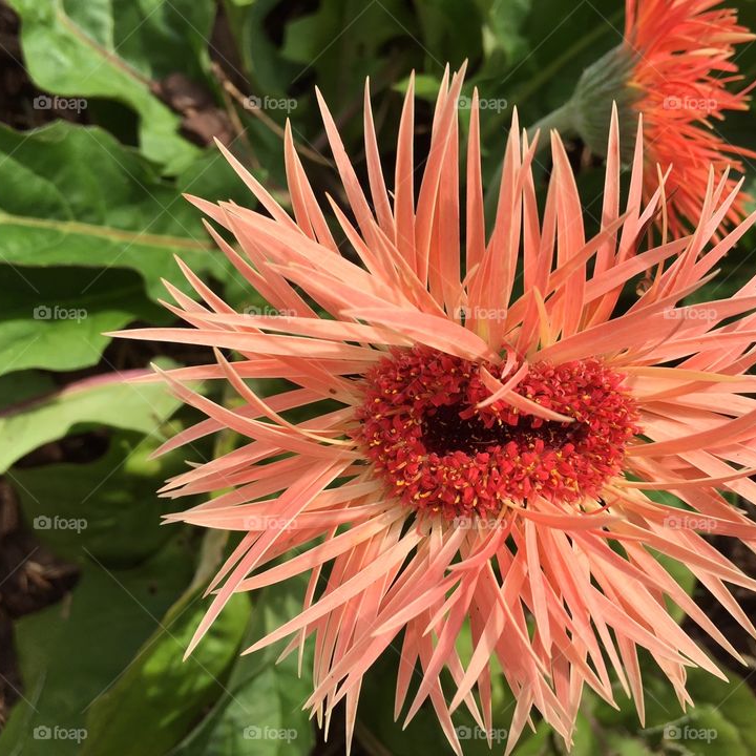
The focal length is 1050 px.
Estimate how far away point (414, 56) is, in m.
0.228
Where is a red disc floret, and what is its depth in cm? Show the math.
Pixel: (492, 436)
Edges: (358, 429), (637, 434)
Size in the image = √((637 − 358)² + (434 − 429)²) = 279 px
True size ≈ 4.2 cm
Depth = focal length × true size ÷ size in the image = 1050 × 4.2 ÷ 279 = 15.8 cm
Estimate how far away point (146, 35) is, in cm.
22.0
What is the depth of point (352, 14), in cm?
22.1
